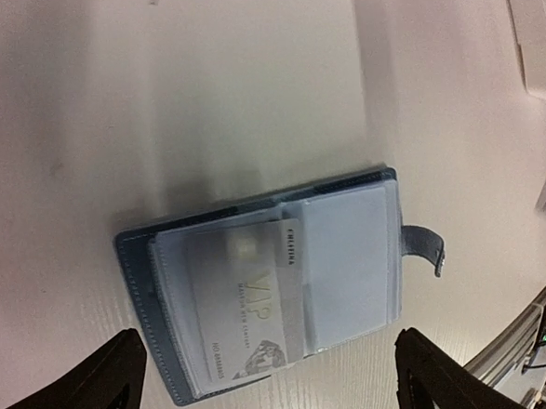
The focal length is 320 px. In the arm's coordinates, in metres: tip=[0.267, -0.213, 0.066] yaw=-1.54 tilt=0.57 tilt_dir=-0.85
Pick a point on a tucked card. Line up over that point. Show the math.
Tucked card: at (249, 310)
Going straight down, the gripper lands at: (215, 290)
Error right in the image ≈ 0.018 m
Error up in the image ≈ -0.015 m
Image right, in the arm's axes = (cos(yaw), sin(yaw)) = (cos(-1.54), sin(-1.54)) = (0.031, -1.000)
Image up, in the arm's axes = (-sin(yaw), cos(yaw)) = (1.000, 0.031)
Move = error right × image right + error up × image up = 0.018 × (0.031, -1.000) + (-0.015) × (1.000, 0.031) = (-0.014, -0.018) m
Target = tip + move = (0.267, -0.213) + (-0.014, -0.018) = (0.253, -0.231) m
Distance to move = √((-0.014)² + (-0.018)²) = 0.023 m
Lined up before the move (within 0.02 m)? 0.023 ≥ 0.02, so no
